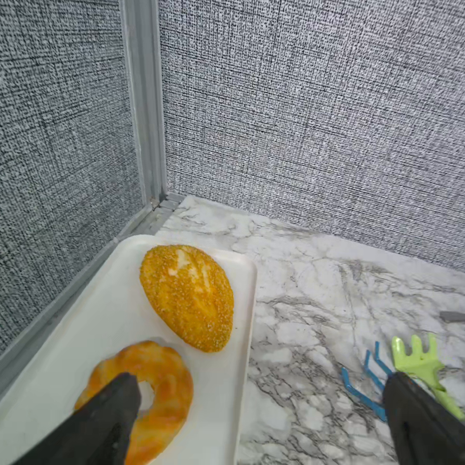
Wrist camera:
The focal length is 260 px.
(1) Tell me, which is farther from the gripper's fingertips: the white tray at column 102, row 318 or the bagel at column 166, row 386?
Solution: white tray
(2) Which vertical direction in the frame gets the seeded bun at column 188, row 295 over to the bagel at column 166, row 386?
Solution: down
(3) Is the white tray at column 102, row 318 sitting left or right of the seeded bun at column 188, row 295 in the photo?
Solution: left
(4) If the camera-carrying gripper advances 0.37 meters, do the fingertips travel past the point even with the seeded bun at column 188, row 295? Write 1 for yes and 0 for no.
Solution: 1
